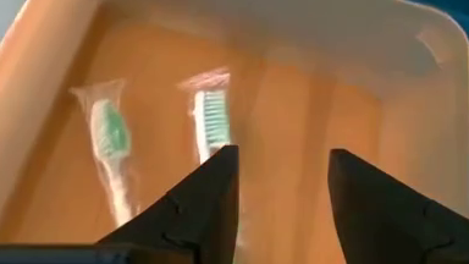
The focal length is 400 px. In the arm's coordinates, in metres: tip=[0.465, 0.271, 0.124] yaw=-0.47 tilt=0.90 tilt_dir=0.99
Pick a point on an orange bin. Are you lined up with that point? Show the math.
Orange bin: pixel (261, 16)
Spot straight below the gripper: (247, 245)
Offset right in the picture: about 0.003 m
Offset up in the picture: about 0.111 m
Picture right, in the arm's axes = (cos(yaw), sin(yaw)) = (cos(-0.47), sin(-0.47)) = (0.892, -0.453)
Picture up, in the arm's axes = (-sin(yaw), cos(yaw)) = (0.453, 0.892)
Move = offset right * picture right + offset up * picture up = 0.003 * (0.892, -0.453) + 0.111 * (0.453, 0.892) = (0.053, 0.098) m
Goal = tip + move = (0.465, 0.271) + (0.053, 0.098) = (0.518, 0.369) m
Distance to move = sqrt(0.053^2 + 0.098^2) = 0.111 m
Lined up (within 0.02 m)? 0.111 >= 0.02, so no
